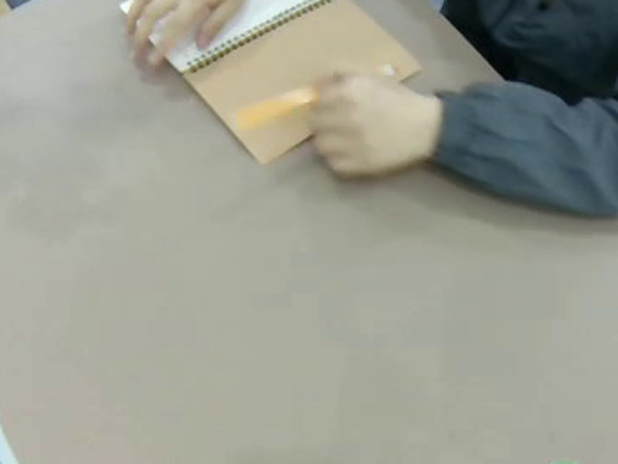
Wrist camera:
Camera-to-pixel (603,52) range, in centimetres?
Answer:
59.7cm, roughly.
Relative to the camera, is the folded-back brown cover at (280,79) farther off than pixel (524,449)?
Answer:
yes
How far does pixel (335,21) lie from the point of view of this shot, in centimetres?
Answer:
66.3cm or so.
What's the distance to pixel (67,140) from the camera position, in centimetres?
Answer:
Approximately 59.1cm.
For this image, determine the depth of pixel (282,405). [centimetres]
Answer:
Around 48.2cm.
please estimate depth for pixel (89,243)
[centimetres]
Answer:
Its depth is about 54.2cm.
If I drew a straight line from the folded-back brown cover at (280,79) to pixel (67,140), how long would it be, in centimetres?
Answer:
Close to 22.4cm.
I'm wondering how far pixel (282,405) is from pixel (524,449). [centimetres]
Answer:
It comes to 20.3cm.
